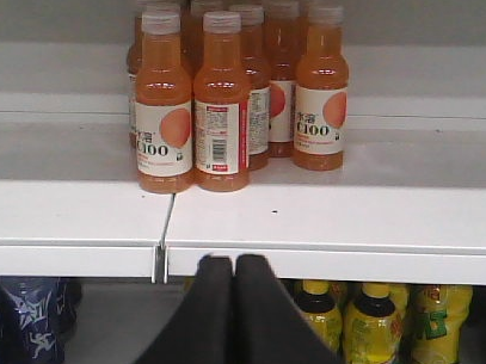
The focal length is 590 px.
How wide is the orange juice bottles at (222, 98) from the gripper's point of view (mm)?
About 58 mm.
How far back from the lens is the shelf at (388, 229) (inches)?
About 23.5 in.
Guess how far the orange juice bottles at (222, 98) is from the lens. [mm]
About 631 mm.
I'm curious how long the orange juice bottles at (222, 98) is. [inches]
About 7.8 in.
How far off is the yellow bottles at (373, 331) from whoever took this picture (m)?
About 0.671 m.
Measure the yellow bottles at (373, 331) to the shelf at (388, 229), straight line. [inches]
About 5.7 in.
